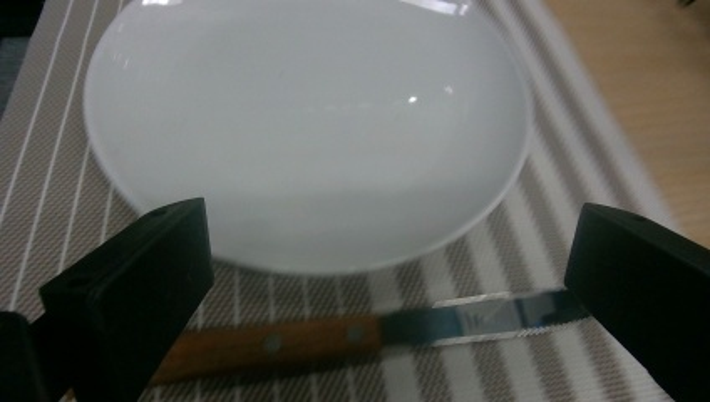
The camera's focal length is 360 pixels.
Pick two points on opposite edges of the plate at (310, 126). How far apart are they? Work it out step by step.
Real size ≈ 18.1 cm
Edges: (89, 137), (526, 137)
Size in the image = 526 - 89 = 437 px
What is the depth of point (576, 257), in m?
0.089
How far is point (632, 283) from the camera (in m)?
0.074
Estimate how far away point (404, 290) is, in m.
0.144
